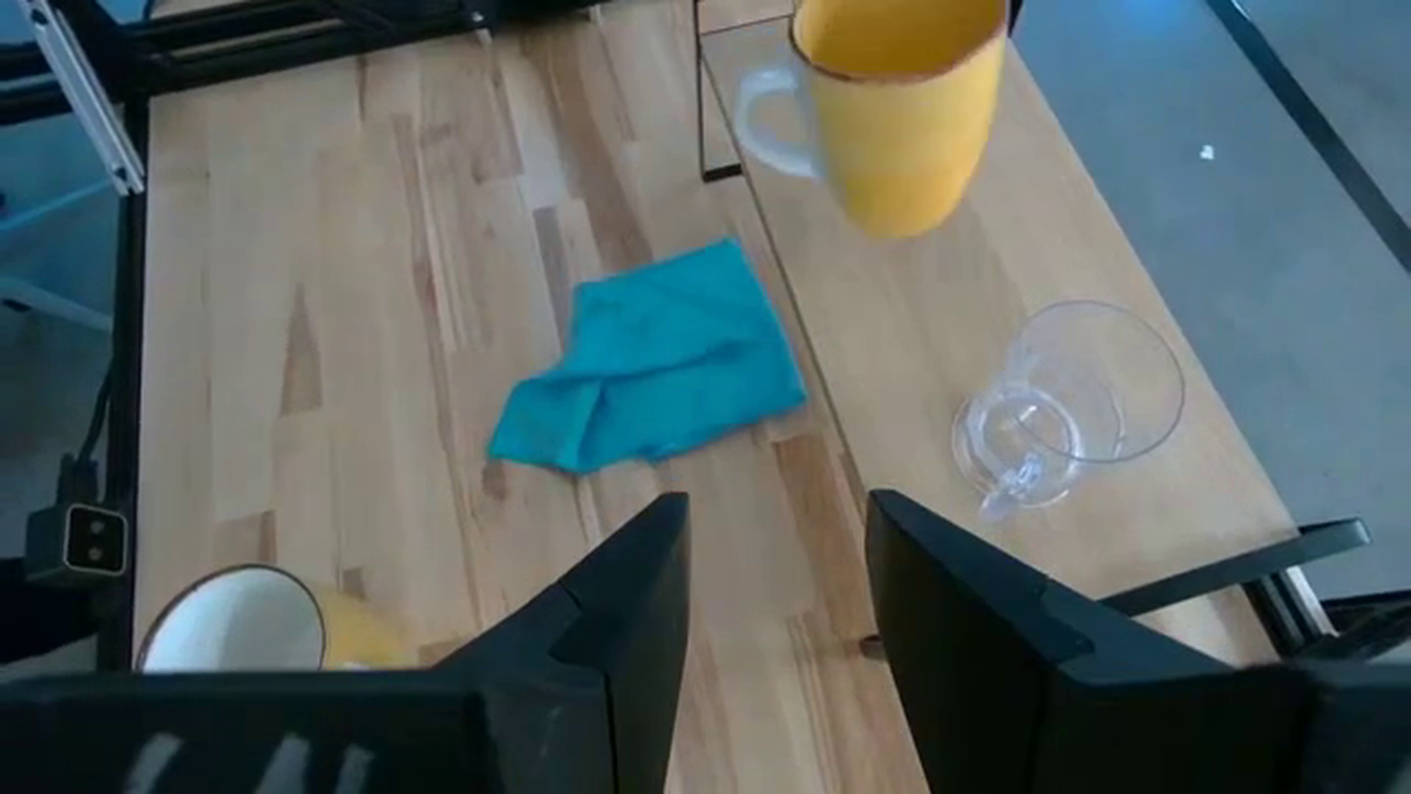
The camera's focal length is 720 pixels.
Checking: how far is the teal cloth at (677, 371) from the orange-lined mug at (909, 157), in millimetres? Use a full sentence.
A straight line from the teal cloth at (677, 371) to the orange-lined mug at (909, 157) would be 257 mm long.
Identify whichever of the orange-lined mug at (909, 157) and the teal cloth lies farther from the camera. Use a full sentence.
Out of the orange-lined mug at (909, 157) and the teal cloth, the one further from the camera is the teal cloth.
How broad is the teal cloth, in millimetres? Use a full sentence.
From the image, the width of the teal cloth is estimated at 141 mm.
